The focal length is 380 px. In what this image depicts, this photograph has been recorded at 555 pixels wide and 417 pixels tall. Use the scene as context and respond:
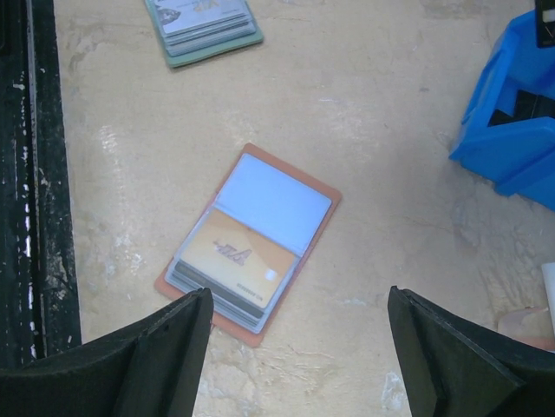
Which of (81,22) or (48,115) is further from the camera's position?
(81,22)

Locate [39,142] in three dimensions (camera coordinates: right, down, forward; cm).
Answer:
(-23.0, -6.4, 38.1)

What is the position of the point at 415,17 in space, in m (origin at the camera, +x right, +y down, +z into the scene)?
(0.159, -0.218, 0.420)

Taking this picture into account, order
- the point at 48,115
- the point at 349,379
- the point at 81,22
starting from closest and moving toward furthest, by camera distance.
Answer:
the point at 349,379 < the point at 48,115 < the point at 81,22

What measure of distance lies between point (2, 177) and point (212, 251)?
0.700 feet

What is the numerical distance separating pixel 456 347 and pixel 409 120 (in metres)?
0.338

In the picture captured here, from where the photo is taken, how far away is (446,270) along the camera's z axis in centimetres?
33.6

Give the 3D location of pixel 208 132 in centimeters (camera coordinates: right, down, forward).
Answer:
(-6.7, -7.5, 38.0)

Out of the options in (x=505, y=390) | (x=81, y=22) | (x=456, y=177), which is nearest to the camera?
(x=505, y=390)

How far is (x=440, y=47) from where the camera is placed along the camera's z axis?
40.8 centimetres

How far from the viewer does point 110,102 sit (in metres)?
0.393

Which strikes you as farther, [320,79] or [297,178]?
[320,79]

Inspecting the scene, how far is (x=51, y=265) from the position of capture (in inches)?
13.66

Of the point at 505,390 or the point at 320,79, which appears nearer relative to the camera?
the point at 505,390

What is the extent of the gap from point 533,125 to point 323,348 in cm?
24.2

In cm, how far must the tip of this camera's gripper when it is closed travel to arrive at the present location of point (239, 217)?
20.1

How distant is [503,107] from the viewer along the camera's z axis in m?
0.381

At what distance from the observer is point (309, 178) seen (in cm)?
36.2

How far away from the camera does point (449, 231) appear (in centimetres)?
34.6

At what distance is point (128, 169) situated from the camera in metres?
0.371

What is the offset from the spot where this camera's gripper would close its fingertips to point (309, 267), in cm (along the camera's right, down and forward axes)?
(2.0, 2.5, 19.2)

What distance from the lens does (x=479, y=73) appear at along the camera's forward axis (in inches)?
15.64

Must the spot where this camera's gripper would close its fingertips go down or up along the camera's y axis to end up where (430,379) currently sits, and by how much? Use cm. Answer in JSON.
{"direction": "down", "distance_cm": 1.8}

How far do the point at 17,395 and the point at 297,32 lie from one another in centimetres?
42.8

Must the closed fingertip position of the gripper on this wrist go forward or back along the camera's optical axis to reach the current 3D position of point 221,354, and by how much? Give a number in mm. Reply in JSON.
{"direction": "forward", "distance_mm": 172}

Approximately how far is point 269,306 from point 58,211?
0.215 meters

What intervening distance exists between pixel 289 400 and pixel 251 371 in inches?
1.54
